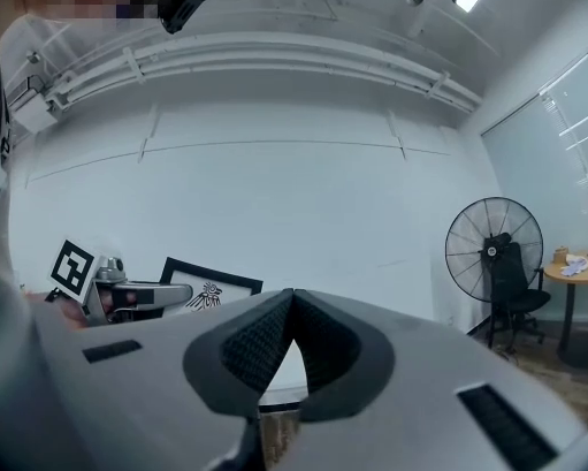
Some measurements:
Q1. Camera-to-point 267,217 range (meters)? Answer in JSON.
A1. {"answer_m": 1.25}

Q2. Work out how far point 267,217 is from point 145,181. Measure in meters. Answer in JSON.
A2. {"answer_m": 1.09}

Q3. How far does the camera sit from point 266,80 (meters)? Answer in JSON.
A3. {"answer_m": 1.40}

Q4. What depth does the camera see point 413,226 at (meters)? Answer in JSON.
A4. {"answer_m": 1.42}

